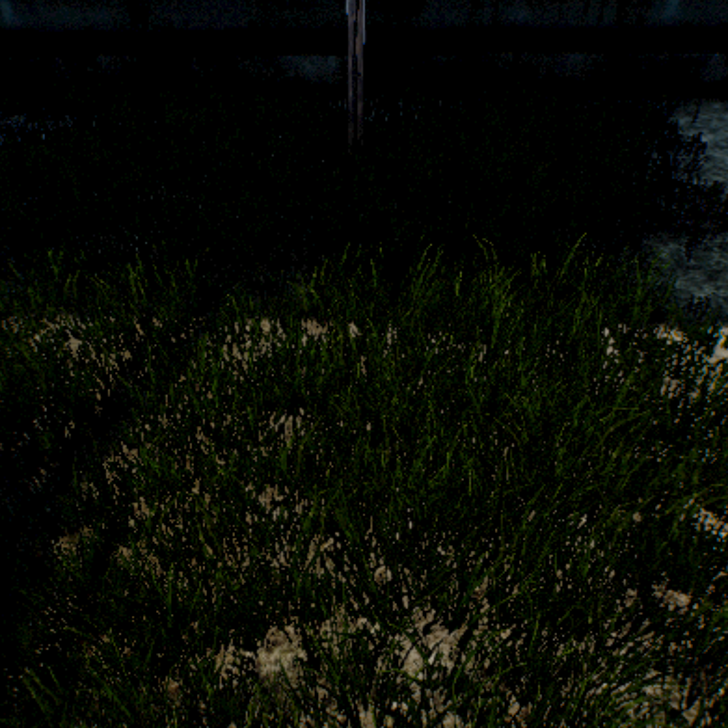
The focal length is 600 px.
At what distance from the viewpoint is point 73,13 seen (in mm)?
12208

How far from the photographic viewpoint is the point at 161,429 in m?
4.29

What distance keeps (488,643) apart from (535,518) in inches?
34.7

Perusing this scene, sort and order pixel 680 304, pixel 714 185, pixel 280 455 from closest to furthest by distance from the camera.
pixel 280 455, pixel 680 304, pixel 714 185

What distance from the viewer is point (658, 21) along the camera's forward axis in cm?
1214

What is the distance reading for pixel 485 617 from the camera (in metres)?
3.34

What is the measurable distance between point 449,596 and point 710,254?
5621mm

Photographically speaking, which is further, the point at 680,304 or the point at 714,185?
the point at 714,185

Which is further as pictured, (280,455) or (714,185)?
(714,185)

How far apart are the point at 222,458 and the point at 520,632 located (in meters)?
2.34

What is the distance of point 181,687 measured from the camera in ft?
9.30

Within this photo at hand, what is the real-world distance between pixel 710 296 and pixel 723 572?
12.1ft

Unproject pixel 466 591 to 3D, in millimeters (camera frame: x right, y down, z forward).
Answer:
(540, 1221, 3117)

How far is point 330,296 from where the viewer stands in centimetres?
560

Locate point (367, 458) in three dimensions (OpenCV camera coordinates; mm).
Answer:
(18, 638, 3863)

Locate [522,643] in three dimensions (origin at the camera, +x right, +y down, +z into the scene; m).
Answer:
(0.87, 1.55, 3.22)

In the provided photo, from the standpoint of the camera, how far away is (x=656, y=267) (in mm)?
6403

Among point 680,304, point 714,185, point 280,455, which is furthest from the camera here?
point 714,185

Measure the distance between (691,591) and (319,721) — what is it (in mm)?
2163

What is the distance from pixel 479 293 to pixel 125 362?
3.06 m

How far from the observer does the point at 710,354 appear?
5.28m

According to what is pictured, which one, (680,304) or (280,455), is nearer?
(280,455)

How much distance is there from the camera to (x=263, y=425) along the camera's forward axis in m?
4.41
